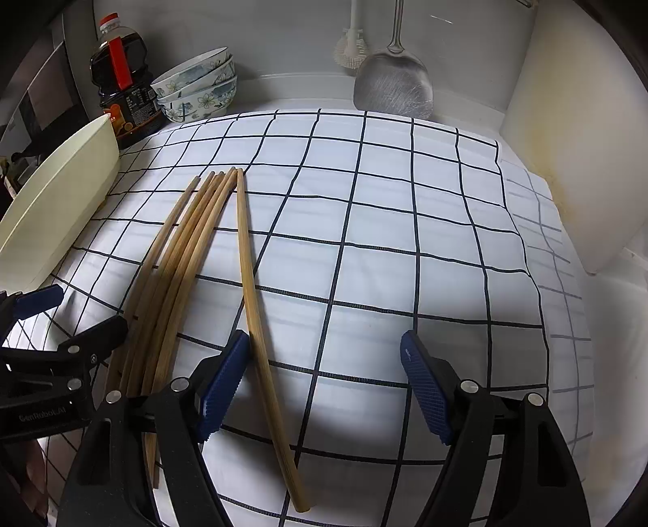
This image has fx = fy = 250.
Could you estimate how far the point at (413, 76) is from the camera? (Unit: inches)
7.8

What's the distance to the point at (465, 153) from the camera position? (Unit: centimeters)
19.4

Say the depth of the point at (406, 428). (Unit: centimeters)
9.8

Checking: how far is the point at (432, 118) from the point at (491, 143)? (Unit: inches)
4.9

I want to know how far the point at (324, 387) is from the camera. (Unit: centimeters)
11.1

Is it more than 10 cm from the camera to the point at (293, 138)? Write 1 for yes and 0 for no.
1

